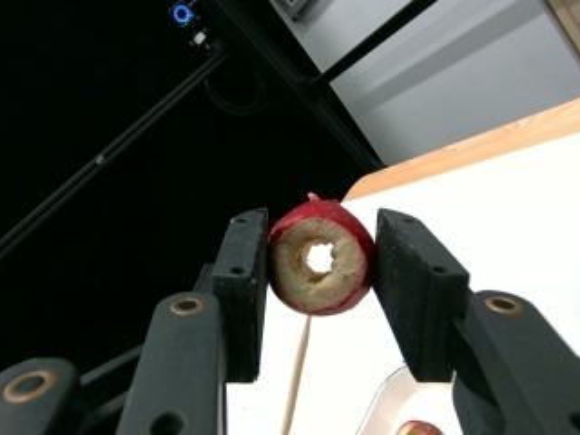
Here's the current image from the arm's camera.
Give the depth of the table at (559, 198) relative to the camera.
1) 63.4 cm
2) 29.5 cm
2) 29.5 cm
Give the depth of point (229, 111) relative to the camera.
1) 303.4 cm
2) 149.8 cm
2) 149.8 cm
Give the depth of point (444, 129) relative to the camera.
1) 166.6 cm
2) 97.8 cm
1) 166.6 cm
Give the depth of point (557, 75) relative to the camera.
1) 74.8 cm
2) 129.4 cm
2) 129.4 cm
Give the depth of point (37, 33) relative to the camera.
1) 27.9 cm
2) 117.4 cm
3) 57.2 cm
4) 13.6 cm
2) 117.4 cm
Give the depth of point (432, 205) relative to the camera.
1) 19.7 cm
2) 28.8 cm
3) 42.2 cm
3) 42.2 cm
